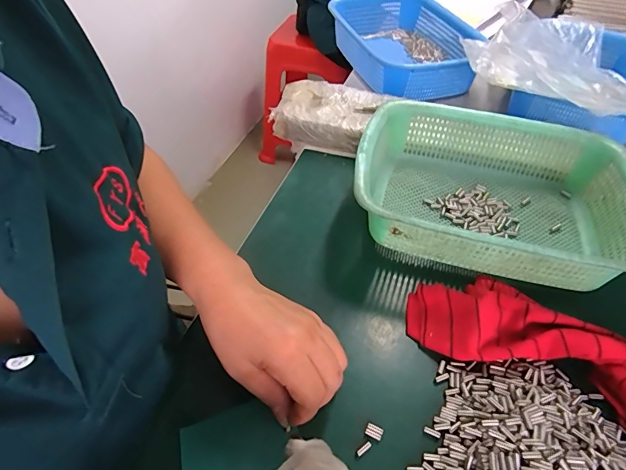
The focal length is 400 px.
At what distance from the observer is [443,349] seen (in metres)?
0.36

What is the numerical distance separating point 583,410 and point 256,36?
1.90 m

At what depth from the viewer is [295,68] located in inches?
57.64

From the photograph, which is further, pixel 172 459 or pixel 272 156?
pixel 272 156

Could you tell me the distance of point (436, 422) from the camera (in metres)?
0.32

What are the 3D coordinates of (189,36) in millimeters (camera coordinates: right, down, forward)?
(-534, -855, 1818)

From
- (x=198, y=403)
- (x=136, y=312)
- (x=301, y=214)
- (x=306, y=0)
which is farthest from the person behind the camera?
(x=306, y=0)

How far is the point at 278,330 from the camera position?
292mm

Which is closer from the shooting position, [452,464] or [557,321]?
[452,464]

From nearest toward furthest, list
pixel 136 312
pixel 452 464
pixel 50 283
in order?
1. pixel 50 283
2. pixel 136 312
3. pixel 452 464

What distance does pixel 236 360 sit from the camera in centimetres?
29.6

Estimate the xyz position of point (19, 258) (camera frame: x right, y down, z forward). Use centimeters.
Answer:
(-12.5, 1.1, 17.4)

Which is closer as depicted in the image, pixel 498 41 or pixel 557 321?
pixel 557 321

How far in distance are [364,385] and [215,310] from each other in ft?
0.48

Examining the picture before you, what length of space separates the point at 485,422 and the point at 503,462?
0.102 feet

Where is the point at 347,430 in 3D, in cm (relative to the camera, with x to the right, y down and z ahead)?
(2.8, 15.9, 31.7)

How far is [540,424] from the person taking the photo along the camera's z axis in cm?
30.6

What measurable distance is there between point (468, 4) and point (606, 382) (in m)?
1.02

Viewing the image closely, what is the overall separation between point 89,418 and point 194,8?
77.05 inches

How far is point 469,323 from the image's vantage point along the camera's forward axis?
35.9cm

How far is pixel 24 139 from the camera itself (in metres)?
0.17

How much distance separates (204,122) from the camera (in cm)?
184.5

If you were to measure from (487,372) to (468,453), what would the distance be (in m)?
0.08
